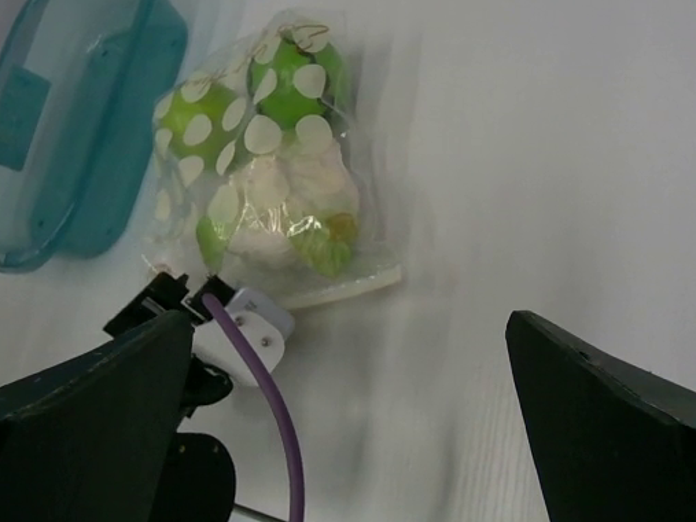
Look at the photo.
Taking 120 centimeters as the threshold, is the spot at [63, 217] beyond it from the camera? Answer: no
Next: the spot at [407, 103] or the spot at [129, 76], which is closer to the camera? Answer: spot at [407, 103]
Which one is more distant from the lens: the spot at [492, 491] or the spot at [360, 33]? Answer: spot at [360, 33]
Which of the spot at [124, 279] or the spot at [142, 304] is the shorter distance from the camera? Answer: spot at [142, 304]
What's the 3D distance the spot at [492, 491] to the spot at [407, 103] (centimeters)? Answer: 29.9
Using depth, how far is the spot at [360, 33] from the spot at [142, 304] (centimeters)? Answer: 31.8
